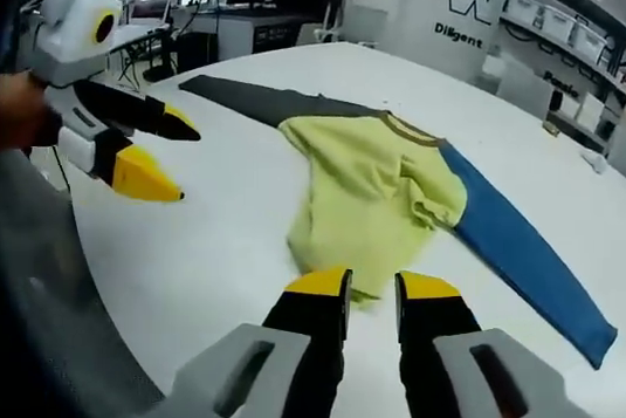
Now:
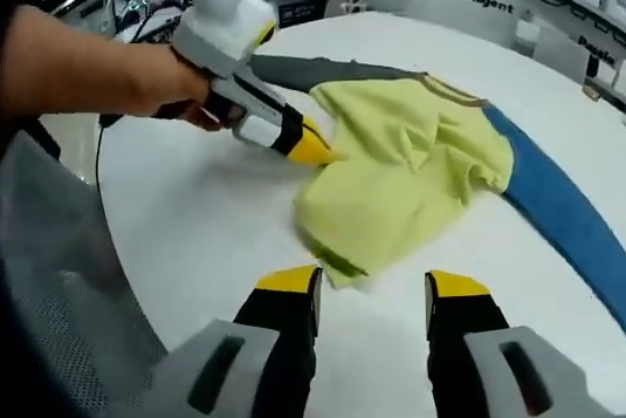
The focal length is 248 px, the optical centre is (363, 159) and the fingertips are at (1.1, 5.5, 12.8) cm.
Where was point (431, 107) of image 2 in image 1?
[393, 145]
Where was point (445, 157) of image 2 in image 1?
[407, 194]
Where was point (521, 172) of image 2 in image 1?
[473, 208]
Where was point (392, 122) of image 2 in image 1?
[360, 158]
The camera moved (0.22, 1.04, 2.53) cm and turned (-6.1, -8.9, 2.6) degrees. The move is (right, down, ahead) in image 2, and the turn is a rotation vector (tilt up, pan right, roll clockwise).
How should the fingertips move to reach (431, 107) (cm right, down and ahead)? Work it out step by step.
Match in image 1: (393, 145)
Lens distortion: too large to triangulate
Depth ≈ 28.5 cm
Right of the camera ≈ 8.1 cm
Down from the camera ≈ -6.2 cm
From the fingertips = (right, down, depth) - fingertips = (8.1, -6.2, 28.5) - (1.1, 5.5, 12.8) = (7.0, -11.7, 15.7) cm
Between the fingers? no
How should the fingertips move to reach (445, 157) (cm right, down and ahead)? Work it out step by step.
Match in image 1: (407, 194)
Lens distortion: small
Without the rotation = (407, 194) rotated by (6.1, 8.9, -2.6) degrees = (449, 165)
Parallax in y = 165 - 157 = 8 px, too small to triangulate
Depth ≈ 25.1 cm
Right of the camera ≈ 8.6 cm
Down from the camera ≈ -0.2 cm
From the fingertips = (right, down, depth) - fingertips = (8.6, -0.2, 25.1) - (1.1, 5.5, 12.8) = (7.5, -5.7, 12.3) cm
Between the fingers? no
